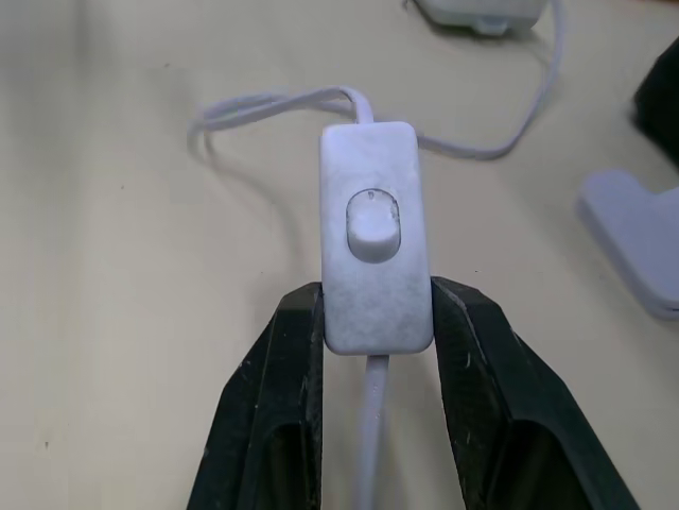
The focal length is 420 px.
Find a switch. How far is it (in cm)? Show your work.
Pixel: (368, 248)
Edge pixels: (373, 188), (373, 262)
Size in the image = 262 − 188 = 74 px
Actual size ≈ 1.7 cm
Distance = focal length × actual size / size in the image = 420 × 1.7 / 74 = 9.6 cm
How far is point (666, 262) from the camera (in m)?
0.181
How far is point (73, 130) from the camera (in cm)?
19.0
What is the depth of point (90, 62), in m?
0.221
